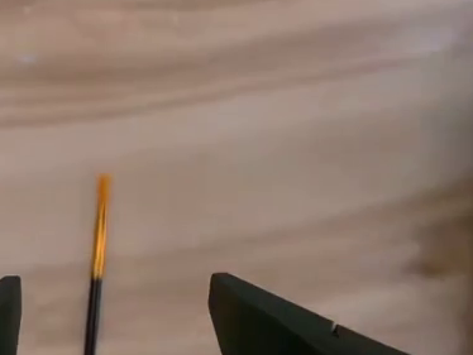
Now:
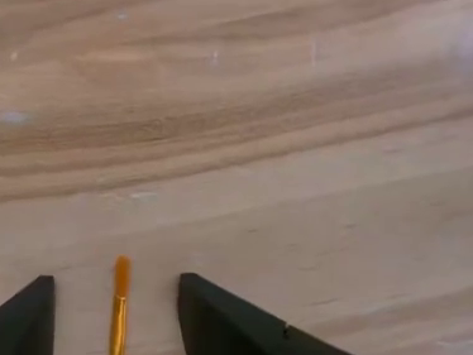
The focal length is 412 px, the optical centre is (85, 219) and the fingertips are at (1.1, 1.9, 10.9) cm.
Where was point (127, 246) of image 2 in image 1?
[108, 166]
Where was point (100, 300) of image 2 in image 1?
[85, 210]
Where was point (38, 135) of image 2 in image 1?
[43, 74]
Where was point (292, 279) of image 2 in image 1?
[229, 197]
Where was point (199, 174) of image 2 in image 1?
[163, 109]
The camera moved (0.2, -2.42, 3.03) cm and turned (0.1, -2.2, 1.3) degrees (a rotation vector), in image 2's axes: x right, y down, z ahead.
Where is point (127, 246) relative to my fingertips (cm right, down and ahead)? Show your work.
Match in image 1: (108, 166)
Lens distortion: small
Without the rotation = (108, 166) rotated by (-0.1, 2.2, -1.3) degrees = (123, 166)
Parallax in y = 166 - 246 = -80 px
Pixels from centre = 166 - 219 = -53 px
Depth = (focal length × move down - pixels from centre × move ahead) / parallax = (412 × (-2.42) - (-53) × 3.03) / (-80) = (-997.04 - (-160.59)) / (-80) = -836.45 / (-80) = 10.5 cm
Right of the camera = (x - centre x) × depth / focal length = (127 - 85) × 10.5 / 412 = 1.1 cm
Down from the camera = (y - centre y) × depth / focal length = (246 - 219) × 10.5 / 412 = 0.7 cm
From the fingertips = (right, down, depth) - fingertips = (1.1, 0.7, 10.5) - (1.1, 1.9, 10.9) = (0.0, -1.2, -0.4) cm
Between the fingers? maybe
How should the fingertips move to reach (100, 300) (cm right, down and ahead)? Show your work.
Match in image 1: (85, 210)
Lens distortion: small
Without the rotation = (85, 210) rotated by (-0.1, 2.2, -1.3) degrees = (101, 211)
Parallax in y = 211 - 300 = -89 px
Pixels from centre = 211 - 219 = -8 px
Depth = (focal length × move down - pixels from centre × move ahead) / parallax = (412 × (-2.42) - (-8) × 3.03) / (-89) = (-997.04 - (-24.24)) / (-89) = -972.8 / (-89) = 10.9 cm
Right of the camera = (x - centre x) × depth / focal length = (100 - 85) × 10.9 / 412 = 0.4 cm
Down from the camera = (y - centre y) × depth / focal length = (300 - 219) × 10.9 / 412 = 2.1 cm
From the fingertips = (right, down, depth) - fingertips = (0.4, 2.1, 10.9) - (1.1, 1.9, 10.9) = (-0.7, 0.2, 0.0) cm
Between the fingers? yes
